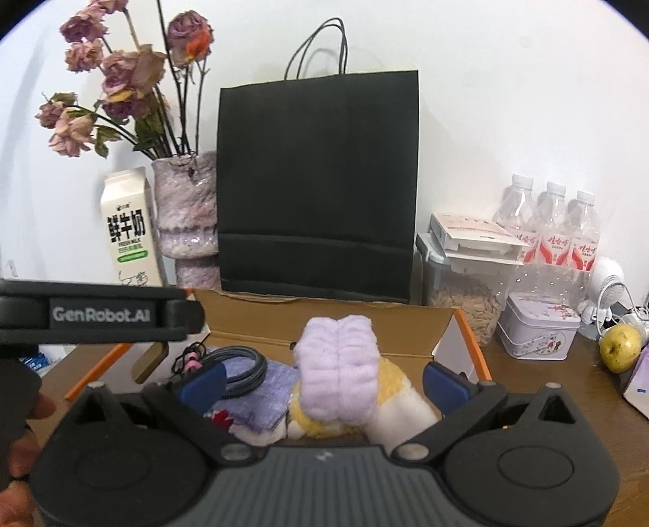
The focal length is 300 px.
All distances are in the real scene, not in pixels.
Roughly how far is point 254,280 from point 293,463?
0.36 meters

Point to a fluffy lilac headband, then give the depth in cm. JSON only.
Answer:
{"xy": [338, 365], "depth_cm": 19.9}

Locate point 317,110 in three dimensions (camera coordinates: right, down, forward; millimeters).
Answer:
(-9, -205, 294)

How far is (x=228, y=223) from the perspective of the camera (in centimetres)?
37.5

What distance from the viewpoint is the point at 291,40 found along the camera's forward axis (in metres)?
0.34

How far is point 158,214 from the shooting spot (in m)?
0.37

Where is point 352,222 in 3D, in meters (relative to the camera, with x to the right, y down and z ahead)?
(0.029, -0.079, 0.334)

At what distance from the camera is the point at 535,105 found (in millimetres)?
302

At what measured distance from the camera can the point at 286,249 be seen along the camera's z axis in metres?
0.37

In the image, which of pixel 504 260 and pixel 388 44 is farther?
pixel 388 44

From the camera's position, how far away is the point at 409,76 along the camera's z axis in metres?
0.24

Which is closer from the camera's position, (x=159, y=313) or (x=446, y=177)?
(x=159, y=313)

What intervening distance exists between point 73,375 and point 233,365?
0.786ft

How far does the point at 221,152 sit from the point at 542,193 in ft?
1.52

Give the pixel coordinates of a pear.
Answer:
(620, 348)

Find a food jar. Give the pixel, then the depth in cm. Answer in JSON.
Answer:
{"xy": [466, 291], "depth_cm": 32.8}

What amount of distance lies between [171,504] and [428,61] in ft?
1.62

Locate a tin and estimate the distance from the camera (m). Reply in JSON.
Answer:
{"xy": [539, 328], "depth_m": 0.307}

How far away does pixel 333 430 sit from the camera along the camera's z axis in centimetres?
21.9

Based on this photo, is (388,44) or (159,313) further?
(388,44)

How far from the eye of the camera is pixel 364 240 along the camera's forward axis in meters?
0.34
